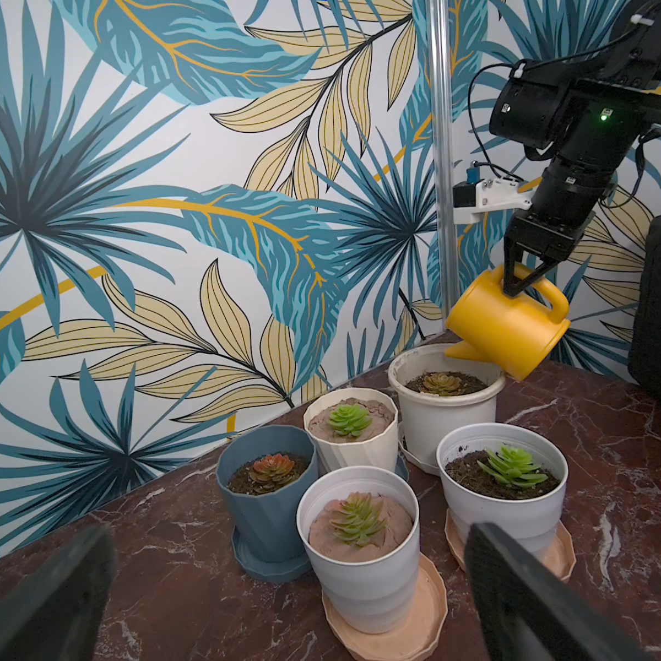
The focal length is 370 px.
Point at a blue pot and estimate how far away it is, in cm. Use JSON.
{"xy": [265, 515], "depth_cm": 44.0}
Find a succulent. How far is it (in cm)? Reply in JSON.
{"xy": [511, 466], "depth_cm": 41.4}
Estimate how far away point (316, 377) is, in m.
0.89
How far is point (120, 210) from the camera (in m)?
0.62
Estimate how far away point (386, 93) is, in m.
0.84
